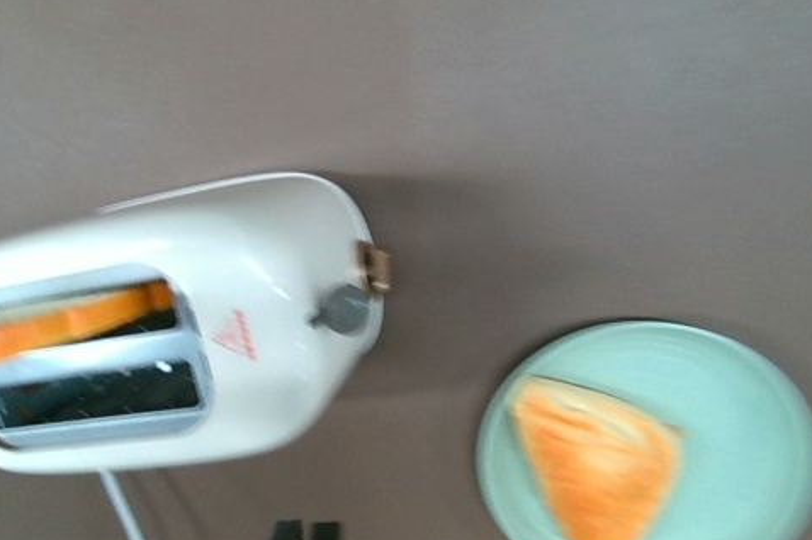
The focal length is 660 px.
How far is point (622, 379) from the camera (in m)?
0.422
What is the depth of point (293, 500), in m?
0.515
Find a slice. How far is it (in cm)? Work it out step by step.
Position in the image: (603, 459)
Edges: (514, 425), (661, 508)
Size in pixels = √((661 − 514)² + (508 − 425)²) = 169 px
Real size ≈ 10.6 cm
Distance = focal length × real size ÷ size in pixels = 660 × 10.6 ÷ 169 = 41.4 cm
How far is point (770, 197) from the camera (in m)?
0.379
